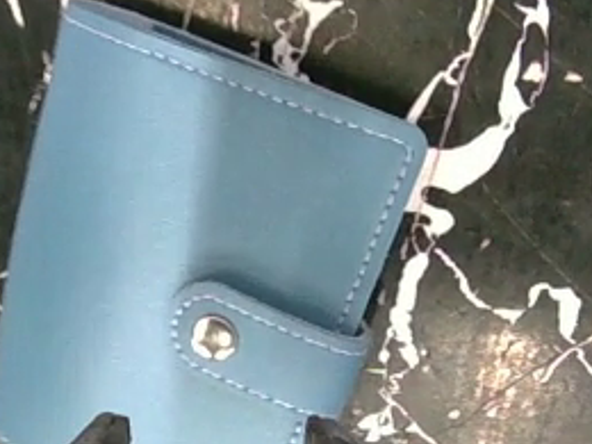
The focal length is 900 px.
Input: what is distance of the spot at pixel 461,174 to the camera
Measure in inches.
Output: about 7.2 inches
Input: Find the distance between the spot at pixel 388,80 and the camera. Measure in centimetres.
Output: about 18.3 centimetres
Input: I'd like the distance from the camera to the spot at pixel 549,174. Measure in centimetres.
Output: about 18.0 centimetres
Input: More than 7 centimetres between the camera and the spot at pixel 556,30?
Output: yes
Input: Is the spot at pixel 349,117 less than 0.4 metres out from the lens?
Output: yes
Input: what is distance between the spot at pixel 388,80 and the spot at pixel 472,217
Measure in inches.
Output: about 1.3 inches
